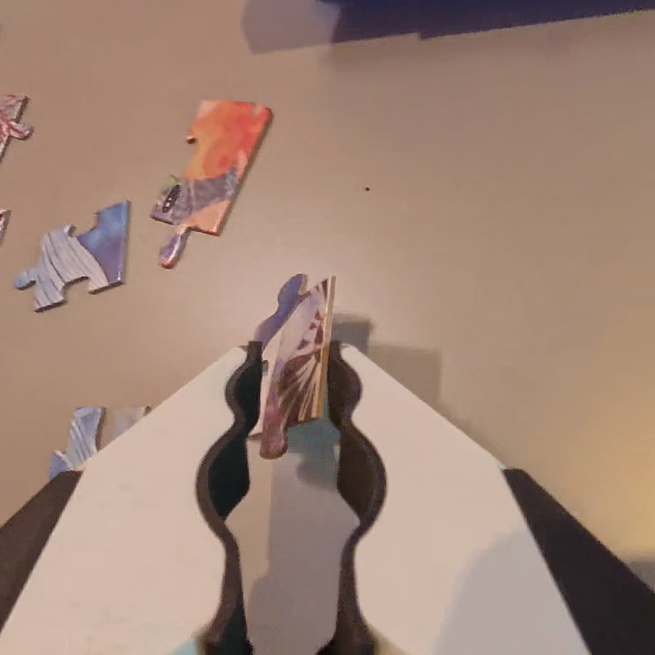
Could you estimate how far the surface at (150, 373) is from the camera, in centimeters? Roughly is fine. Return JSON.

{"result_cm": 20}

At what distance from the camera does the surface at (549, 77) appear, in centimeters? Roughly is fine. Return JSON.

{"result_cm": 17}

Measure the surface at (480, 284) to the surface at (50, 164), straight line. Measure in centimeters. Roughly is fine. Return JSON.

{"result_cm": 20}

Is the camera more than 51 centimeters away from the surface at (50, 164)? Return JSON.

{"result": false}

